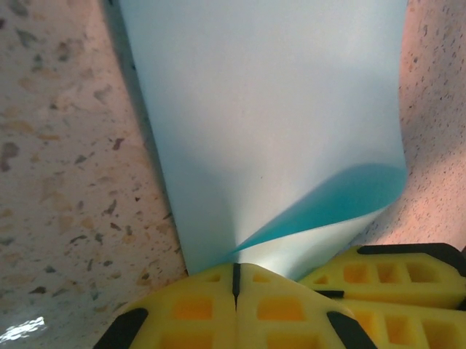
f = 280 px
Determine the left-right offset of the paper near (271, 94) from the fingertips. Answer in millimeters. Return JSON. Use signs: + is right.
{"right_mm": 8}

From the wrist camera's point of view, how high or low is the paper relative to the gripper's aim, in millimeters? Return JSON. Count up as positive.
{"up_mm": 58}

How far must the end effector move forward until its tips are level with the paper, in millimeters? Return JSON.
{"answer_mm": 8}

